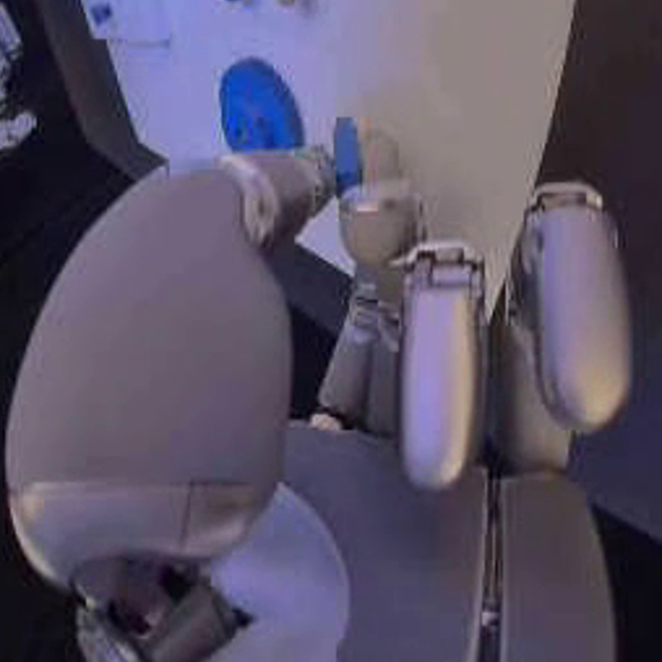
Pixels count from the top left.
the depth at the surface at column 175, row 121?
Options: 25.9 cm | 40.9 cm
25.9 cm
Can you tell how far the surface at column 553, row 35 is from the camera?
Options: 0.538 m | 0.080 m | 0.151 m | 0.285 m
0.080 m
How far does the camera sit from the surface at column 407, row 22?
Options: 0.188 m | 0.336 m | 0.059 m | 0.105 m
0.105 m
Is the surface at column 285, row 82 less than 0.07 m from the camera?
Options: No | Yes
No
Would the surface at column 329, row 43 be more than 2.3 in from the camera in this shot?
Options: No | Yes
Yes
